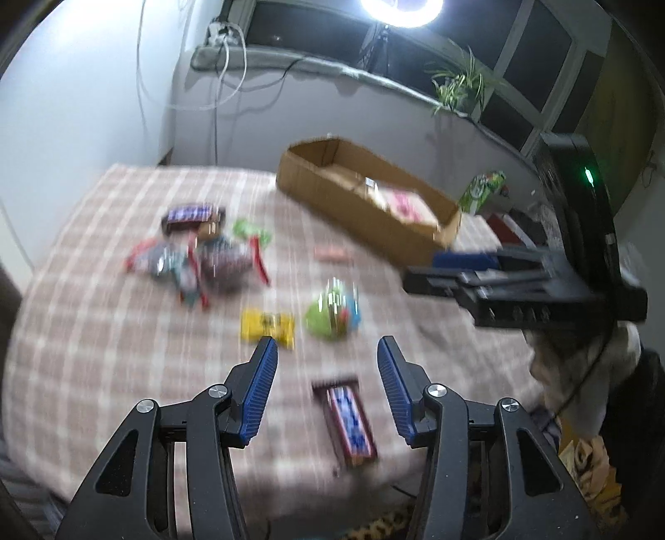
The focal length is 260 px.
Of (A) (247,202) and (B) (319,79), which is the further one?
(B) (319,79)

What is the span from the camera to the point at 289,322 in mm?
219

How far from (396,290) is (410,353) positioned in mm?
82

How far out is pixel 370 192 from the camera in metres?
0.353

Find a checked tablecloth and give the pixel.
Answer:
(104, 291)

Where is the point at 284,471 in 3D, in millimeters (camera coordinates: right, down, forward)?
(-30, 138, 140)

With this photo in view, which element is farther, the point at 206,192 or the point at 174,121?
the point at 174,121

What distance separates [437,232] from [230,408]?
1.185 ft

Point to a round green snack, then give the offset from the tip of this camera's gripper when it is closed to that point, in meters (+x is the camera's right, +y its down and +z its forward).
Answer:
[333, 315], offset (0.005, 0.000, 0.090)

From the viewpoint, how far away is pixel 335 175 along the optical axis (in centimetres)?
42.7

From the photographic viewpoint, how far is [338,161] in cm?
45.0

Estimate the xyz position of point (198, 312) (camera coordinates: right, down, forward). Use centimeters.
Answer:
(-11.3, 3.2, 20.3)

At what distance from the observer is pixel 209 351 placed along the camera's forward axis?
18.4cm

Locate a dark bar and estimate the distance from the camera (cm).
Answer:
[193,216], 25.4 cm

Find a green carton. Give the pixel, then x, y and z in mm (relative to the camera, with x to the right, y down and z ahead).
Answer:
(481, 190), at (610, -339, 839)

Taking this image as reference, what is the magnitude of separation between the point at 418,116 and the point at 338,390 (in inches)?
32.38

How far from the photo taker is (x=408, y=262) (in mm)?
310

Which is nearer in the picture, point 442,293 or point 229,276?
point 442,293

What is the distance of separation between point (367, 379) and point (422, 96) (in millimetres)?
814

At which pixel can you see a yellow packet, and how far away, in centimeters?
(268, 325), 20.7 centimeters

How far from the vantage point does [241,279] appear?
0.786ft

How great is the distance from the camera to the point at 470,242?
0.438m

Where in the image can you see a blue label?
[347, 419]
